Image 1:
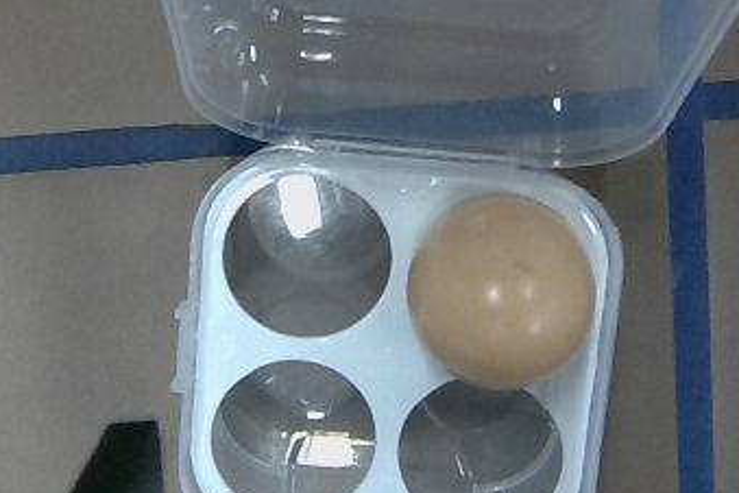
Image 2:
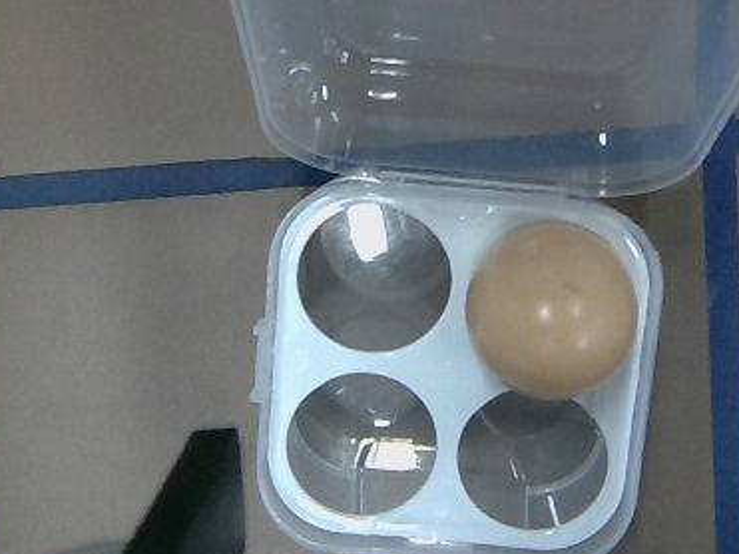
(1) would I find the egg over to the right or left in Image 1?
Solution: Right
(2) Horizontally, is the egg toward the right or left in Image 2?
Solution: Right
